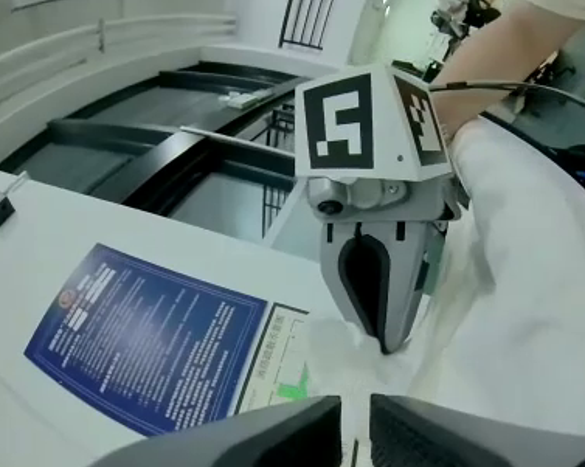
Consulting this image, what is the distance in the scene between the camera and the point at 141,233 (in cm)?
58.3

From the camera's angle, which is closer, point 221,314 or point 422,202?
point 422,202

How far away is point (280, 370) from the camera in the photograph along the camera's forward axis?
377 millimetres

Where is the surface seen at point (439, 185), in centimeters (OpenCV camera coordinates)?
(9.0, -3.4, 13.0)

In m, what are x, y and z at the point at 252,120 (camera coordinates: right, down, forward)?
(-0.363, -0.957, 2.014)

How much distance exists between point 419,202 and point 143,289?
0.533 m

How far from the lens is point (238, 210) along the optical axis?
136.2 centimetres

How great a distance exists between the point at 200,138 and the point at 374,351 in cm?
165.4

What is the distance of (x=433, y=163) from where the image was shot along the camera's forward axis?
0.402 feet

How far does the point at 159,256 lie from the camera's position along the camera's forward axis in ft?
1.751

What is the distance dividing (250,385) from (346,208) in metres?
0.351

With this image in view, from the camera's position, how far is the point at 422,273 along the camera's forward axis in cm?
14.6

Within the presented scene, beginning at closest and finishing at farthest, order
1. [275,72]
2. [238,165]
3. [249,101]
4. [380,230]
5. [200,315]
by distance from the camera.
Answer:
[380,230]
[200,315]
[238,165]
[249,101]
[275,72]

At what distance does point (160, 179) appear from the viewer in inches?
50.26

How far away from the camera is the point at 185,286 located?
484 mm

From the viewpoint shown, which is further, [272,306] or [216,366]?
[272,306]

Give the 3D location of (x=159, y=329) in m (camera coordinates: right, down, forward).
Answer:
(-0.259, 0.168, 0.413)

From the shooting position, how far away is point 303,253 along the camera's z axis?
110.8 cm

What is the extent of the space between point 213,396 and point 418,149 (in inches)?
17.14

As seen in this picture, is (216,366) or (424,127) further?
(216,366)

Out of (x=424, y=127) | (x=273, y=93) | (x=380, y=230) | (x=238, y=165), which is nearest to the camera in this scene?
(x=424, y=127)

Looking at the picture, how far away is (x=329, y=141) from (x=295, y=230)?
3.506ft

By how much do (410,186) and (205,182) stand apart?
1.542 meters
